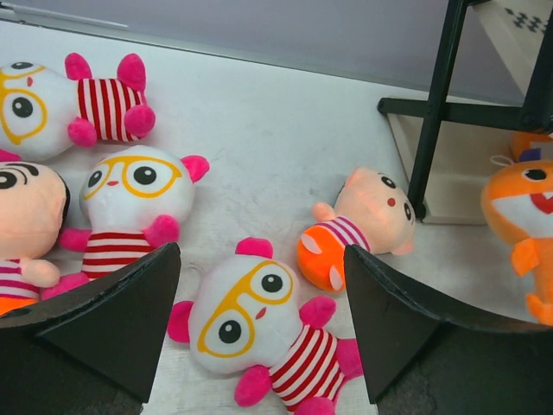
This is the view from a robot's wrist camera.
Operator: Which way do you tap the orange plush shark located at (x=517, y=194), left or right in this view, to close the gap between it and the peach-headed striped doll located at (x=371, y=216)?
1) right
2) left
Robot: 2
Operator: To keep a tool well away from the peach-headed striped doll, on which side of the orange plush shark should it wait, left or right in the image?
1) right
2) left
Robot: 1
